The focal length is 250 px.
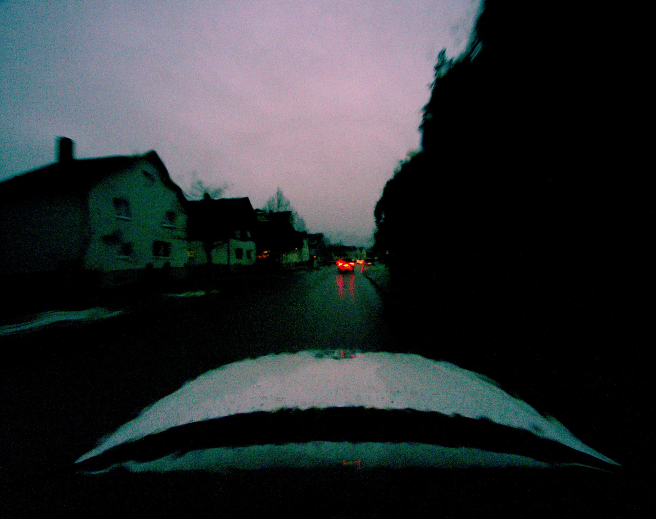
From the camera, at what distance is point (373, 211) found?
62.3 ft

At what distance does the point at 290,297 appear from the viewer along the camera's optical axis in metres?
9.75

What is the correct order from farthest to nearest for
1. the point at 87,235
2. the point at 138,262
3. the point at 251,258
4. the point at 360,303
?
the point at 251,258 > the point at 138,262 > the point at 87,235 > the point at 360,303

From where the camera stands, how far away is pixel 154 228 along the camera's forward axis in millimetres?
19428

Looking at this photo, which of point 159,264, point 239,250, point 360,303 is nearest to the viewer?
point 360,303

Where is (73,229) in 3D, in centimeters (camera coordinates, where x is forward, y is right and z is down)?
(1486, -1572, -171)

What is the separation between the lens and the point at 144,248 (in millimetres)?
18430

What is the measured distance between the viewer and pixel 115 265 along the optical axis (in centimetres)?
1621

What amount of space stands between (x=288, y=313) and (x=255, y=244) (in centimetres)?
3350

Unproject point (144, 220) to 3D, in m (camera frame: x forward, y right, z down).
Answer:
(18.57, -14.22, -2.80)

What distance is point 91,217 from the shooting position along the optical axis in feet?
48.9

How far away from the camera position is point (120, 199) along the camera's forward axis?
16896 millimetres

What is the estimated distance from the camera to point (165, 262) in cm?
1949

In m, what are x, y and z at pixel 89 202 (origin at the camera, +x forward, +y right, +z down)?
(14.80, -14.67, -3.29)

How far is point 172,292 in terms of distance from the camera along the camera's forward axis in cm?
1207

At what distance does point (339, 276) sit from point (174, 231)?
16.0 m

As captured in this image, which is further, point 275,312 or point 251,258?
point 251,258

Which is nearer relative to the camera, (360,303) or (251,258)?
(360,303)

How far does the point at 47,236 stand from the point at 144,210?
5.27 metres

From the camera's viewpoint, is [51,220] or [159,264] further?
[159,264]

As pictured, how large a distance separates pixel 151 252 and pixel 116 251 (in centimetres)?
244

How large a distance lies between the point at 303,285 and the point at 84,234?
44.5 ft

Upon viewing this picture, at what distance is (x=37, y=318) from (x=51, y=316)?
41 cm
